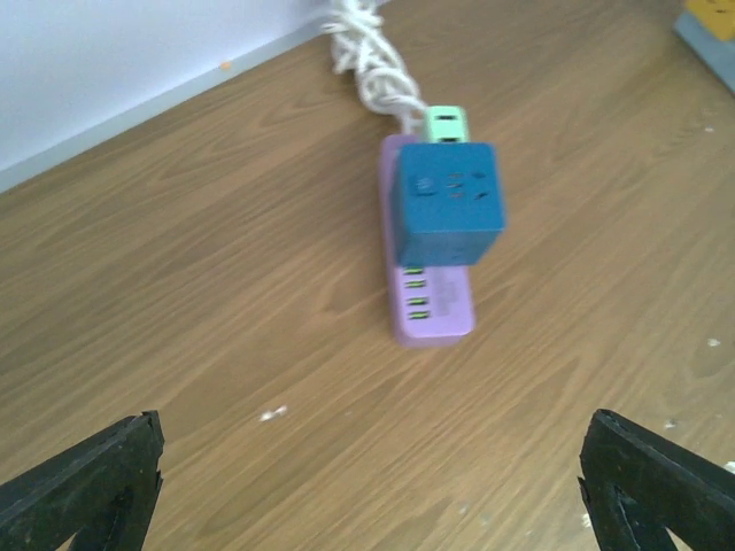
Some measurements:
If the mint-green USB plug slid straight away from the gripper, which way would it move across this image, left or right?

Right.

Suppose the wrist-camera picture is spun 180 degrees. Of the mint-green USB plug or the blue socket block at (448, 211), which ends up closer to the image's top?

The blue socket block.

